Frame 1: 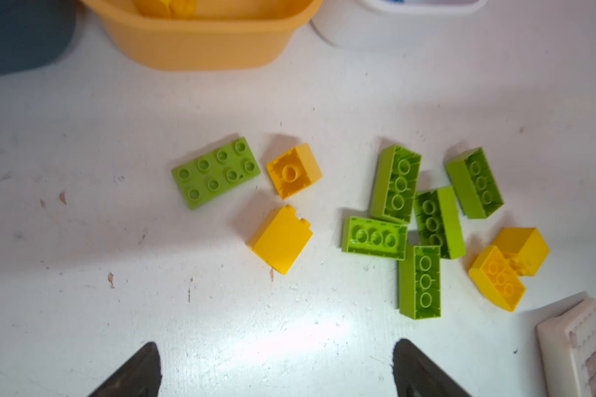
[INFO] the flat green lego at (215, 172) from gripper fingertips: 14 cm
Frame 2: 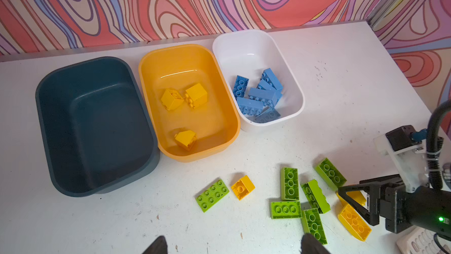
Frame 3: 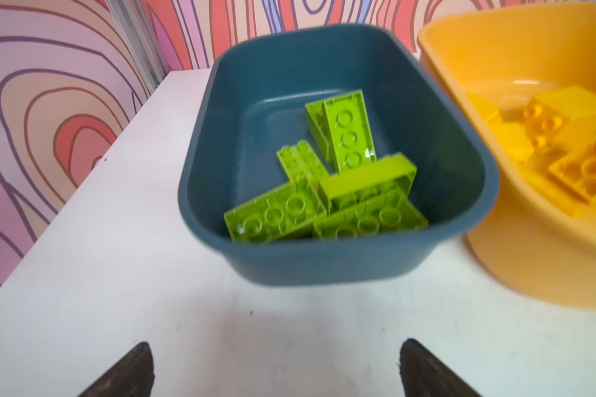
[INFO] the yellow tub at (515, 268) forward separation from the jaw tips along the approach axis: 4 cm
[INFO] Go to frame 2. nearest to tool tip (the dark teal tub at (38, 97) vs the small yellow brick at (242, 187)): the small yellow brick
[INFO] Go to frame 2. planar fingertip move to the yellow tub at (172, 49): left 13 cm / up 10 cm
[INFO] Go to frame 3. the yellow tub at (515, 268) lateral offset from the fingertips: right 13 cm
